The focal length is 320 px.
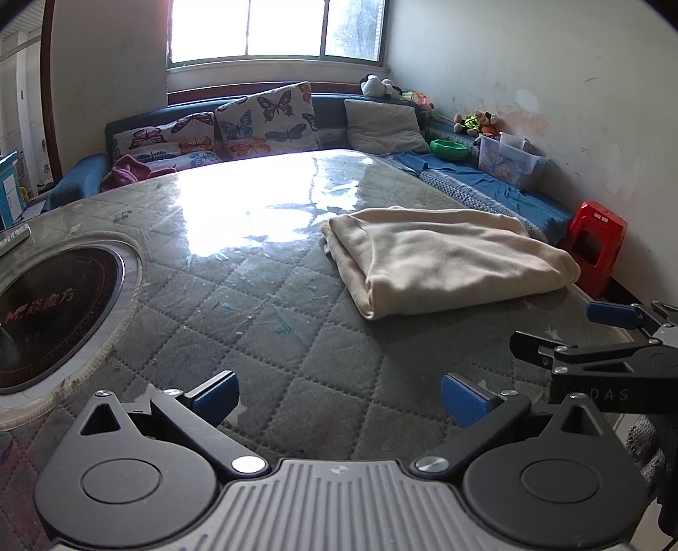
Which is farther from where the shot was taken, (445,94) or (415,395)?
(445,94)

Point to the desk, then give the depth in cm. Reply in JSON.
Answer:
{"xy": [262, 322], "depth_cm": 23.6}

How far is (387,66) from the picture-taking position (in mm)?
2515

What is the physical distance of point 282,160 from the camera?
575mm

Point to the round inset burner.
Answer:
[47, 304]

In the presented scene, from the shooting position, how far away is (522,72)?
144.5 centimetres

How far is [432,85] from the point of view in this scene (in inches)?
86.05

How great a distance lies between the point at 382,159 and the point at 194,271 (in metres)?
1.804

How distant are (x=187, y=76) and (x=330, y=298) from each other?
2.588 metres

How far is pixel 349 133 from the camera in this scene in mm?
1952

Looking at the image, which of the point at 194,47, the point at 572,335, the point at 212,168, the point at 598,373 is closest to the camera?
the point at 598,373

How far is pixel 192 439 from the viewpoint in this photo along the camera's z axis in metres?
0.068

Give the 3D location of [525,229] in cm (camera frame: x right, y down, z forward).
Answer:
(24.9, -9.3, 36.4)

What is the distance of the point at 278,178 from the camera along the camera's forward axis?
49.1 centimetres

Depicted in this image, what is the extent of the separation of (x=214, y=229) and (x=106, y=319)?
16.9 centimetres

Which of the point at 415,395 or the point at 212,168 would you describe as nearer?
the point at 415,395

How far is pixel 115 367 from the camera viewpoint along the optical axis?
0.186m

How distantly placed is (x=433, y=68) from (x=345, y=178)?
8.189ft

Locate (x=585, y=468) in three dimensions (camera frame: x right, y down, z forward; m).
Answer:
(0.056, 0.039, 0.047)
